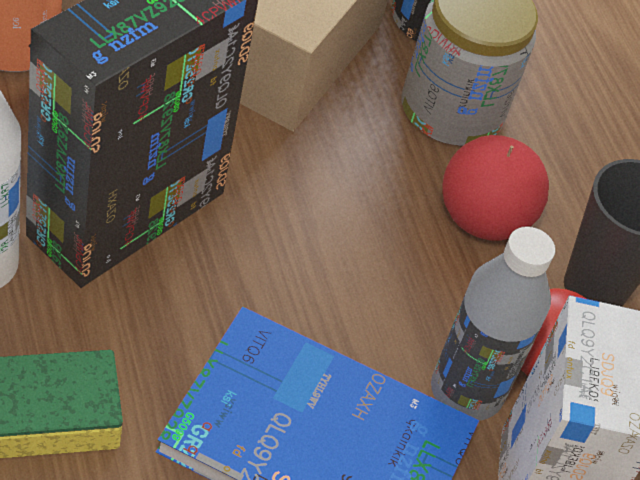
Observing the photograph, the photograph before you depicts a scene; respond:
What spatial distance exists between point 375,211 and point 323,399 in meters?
0.193

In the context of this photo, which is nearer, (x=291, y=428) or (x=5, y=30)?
(x=291, y=428)

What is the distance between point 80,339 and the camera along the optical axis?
1.070 meters

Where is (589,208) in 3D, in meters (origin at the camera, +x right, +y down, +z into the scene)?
(0.194, -0.023, 1.098)

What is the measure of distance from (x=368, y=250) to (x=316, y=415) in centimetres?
16.8

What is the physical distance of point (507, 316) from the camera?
0.988 meters

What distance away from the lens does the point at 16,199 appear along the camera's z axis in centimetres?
103.0

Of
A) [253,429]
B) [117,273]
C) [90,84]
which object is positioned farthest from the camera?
[117,273]

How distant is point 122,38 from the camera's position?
96.0cm

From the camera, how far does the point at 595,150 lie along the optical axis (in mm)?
1268

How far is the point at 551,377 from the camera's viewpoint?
0.953m

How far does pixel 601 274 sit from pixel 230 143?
0.289 metres

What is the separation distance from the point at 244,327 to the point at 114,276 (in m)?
0.106

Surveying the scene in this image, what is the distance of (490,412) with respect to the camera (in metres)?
1.080

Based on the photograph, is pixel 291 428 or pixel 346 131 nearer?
pixel 291 428

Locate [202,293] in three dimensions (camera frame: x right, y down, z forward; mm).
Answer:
(-86, 39, 1112)

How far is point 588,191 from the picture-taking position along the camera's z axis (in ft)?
4.062
